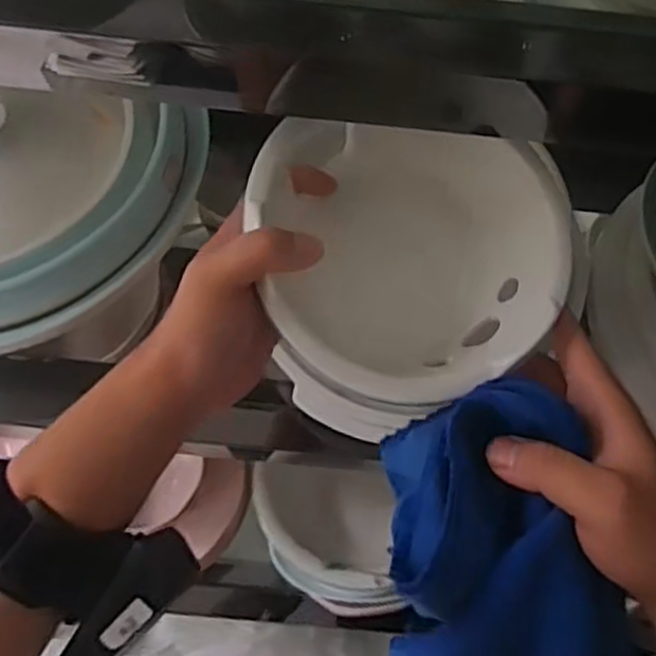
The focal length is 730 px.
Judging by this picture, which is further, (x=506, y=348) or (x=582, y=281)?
(x=582, y=281)

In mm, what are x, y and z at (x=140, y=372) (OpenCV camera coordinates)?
(-88, 16, 383)

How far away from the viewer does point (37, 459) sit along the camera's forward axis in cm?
38.7

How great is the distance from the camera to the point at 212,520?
0.85 meters

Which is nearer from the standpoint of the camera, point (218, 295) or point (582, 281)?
point (218, 295)

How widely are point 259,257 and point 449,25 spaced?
165 millimetres

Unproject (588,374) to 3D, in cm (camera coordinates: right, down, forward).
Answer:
(13.5, 2.1, 38.3)

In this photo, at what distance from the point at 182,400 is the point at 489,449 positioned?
151 mm

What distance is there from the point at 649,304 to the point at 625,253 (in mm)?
50

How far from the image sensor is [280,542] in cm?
76.8

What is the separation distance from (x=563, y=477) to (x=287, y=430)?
0.49 meters

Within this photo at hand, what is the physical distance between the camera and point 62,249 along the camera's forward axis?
0.57 m

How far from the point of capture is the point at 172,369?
1.254 ft

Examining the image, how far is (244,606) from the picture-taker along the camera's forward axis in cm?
138.4

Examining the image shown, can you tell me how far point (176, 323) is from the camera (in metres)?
0.37

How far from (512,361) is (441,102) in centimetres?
18.1

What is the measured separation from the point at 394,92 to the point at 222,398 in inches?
8.15

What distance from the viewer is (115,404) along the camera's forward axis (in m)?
0.38

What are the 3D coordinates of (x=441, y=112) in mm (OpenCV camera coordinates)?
(76, -143, 464)

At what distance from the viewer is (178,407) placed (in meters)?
0.39
